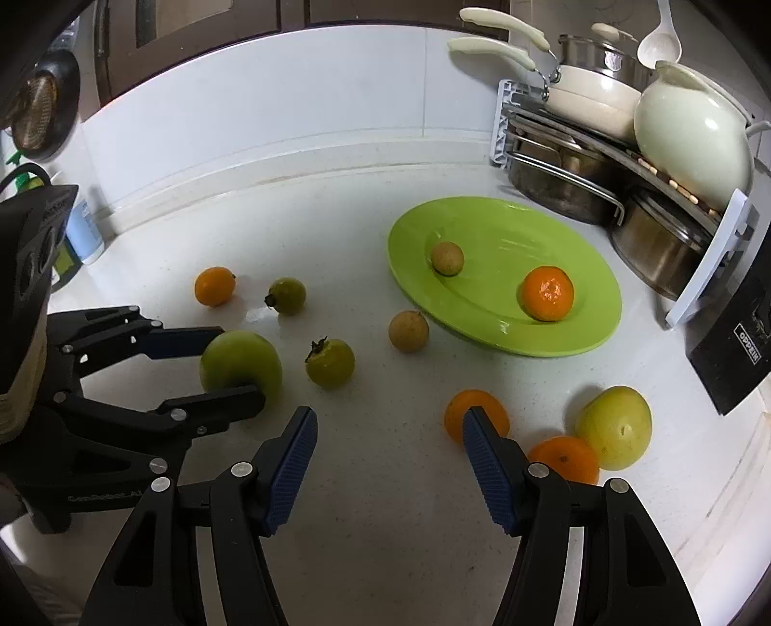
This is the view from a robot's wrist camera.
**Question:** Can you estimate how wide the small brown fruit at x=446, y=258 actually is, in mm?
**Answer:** The real width of the small brown fruit at x=446, y=258 is roughly 28 millimeters.

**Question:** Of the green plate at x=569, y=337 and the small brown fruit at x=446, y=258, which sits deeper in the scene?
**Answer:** Checking the green plate at x=569, y=337 against the small brown fruit at x=446, y=258, the farther from the camera turns out to be the small brown fruit.

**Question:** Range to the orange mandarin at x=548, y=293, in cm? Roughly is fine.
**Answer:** The depth of the orange mandarin at x=548, y=293 is 19 centimeters.

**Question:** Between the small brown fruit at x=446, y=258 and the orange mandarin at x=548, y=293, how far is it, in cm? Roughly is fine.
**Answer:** The distance separating the orange mandarin at x=548, y=293 and the small brown fruit at x=446, y=258 is roughly 8 centimeters.

